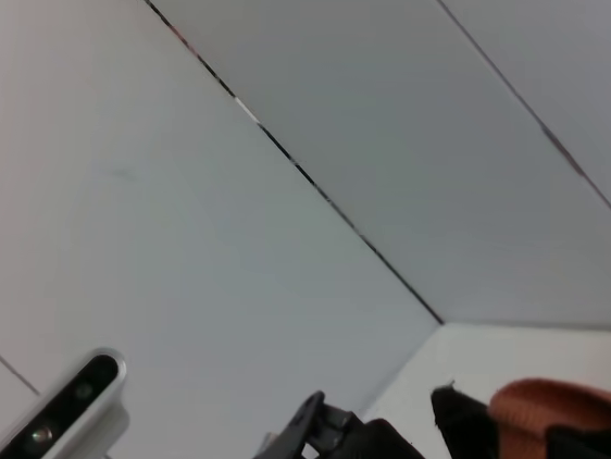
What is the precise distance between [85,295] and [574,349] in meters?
0.529

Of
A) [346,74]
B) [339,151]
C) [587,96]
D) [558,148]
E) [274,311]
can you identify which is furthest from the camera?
[274,311]

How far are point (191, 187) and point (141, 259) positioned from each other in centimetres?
10.6

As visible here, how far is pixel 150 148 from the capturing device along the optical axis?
0.803 metres

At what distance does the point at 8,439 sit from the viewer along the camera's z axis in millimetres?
320

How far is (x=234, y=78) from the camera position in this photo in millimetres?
805

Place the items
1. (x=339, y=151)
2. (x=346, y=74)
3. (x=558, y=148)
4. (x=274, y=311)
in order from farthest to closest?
(x=274, y=311) > (x=339, y=151) > (x=346, y=74) > (x=558, y=148)

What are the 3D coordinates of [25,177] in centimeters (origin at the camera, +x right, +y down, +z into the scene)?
(-31.9, -5.9, 76.0)

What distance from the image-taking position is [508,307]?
72.2cm

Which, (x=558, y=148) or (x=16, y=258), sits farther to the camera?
(x=16, y=258)

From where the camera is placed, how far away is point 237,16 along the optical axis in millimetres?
694

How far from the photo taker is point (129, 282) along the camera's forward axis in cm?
78.4

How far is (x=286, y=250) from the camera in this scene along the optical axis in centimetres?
84.3

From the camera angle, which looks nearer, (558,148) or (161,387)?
(558,148)

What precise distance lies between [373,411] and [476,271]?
24.0 cm

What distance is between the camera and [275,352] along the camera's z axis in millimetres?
828

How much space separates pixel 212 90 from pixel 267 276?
0.245 m

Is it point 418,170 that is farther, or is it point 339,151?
point 339,151

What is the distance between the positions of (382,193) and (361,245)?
144mm

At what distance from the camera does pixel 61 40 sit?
2.567 ft

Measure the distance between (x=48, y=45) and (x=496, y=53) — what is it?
542mm

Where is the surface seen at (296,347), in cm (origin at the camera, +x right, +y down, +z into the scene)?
(-1.2, 14.9, 83.6)

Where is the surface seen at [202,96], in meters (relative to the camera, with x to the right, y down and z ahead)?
(-0.129, -0.167, 0.826)
